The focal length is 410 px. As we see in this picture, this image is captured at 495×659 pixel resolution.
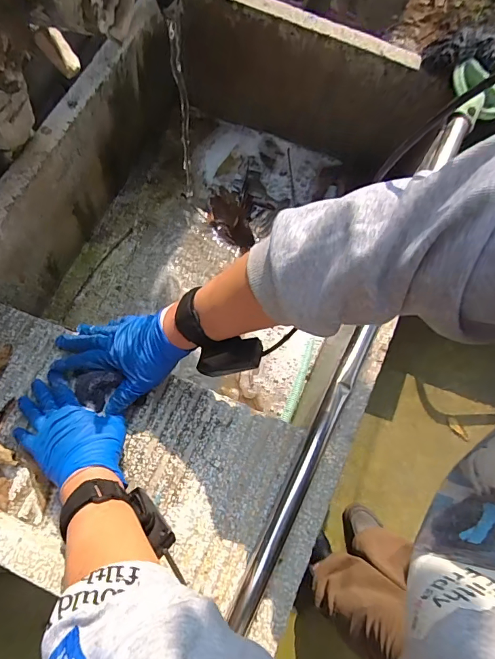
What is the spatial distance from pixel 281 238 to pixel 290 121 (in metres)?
0.594

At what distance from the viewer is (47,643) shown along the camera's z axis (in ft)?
0.671

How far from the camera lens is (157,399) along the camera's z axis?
0.484 metres

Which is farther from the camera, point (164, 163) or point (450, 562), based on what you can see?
point (164, 163)

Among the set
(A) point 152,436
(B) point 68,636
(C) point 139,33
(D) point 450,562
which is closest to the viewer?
(B) point 68,636

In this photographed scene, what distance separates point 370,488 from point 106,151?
1.023 metres

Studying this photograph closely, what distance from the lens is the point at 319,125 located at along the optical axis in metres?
0.823

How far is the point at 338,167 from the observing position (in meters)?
0.874

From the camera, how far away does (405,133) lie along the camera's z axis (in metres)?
0.814

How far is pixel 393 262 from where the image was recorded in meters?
0.284

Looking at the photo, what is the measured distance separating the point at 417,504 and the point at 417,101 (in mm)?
901

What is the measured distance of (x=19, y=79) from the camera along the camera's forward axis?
1.508 feet

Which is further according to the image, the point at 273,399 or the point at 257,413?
the point at 273,399

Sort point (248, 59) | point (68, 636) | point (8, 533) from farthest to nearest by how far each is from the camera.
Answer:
point (248, 59) > point (8, 533) > point (68, 636)

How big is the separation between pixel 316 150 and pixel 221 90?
212mm

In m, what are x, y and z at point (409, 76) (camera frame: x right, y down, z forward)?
(0.227, -0.368, 0.708)

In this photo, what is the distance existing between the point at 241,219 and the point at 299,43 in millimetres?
272

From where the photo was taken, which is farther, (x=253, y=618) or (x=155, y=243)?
(x=155, y=243)

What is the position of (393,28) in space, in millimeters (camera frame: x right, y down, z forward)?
(563, -1225, 1978)

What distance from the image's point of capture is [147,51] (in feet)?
2.237

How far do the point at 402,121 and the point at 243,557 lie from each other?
0.741m

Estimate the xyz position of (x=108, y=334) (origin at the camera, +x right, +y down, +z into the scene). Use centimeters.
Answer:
(-17.5, 1.1, 48.5)

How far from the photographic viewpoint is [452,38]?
2.084ft
